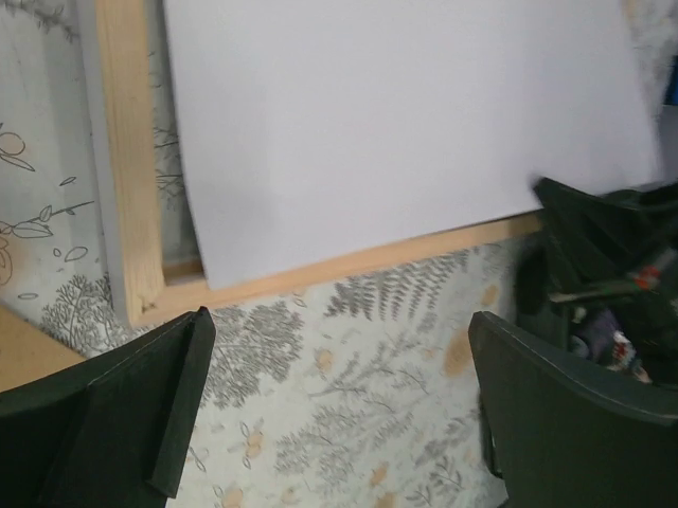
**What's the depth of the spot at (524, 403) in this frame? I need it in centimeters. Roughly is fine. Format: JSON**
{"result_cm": 10}

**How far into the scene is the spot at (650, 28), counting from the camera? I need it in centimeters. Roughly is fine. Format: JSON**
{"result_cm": 48}

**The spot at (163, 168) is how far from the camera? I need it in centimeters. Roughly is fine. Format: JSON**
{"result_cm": 19}

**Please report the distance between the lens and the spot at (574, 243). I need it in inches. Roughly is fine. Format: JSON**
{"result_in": 12}

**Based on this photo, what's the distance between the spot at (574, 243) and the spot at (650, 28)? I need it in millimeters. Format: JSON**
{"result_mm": 344}

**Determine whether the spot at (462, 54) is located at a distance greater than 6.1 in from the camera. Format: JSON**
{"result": true}

